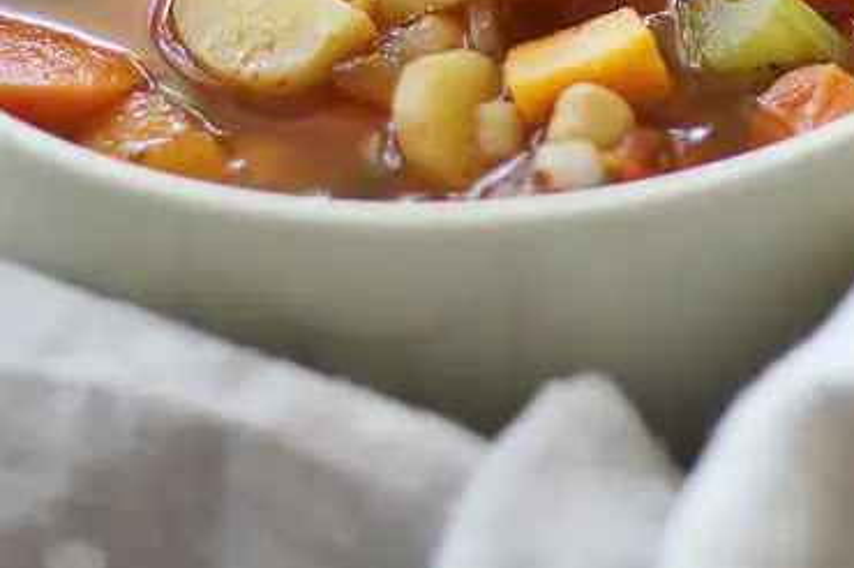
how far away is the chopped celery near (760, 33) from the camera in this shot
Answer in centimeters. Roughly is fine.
39 cm
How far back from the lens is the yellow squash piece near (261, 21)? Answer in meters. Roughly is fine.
0.39 m
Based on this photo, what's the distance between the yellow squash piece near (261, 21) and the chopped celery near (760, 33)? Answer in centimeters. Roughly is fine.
6 cm
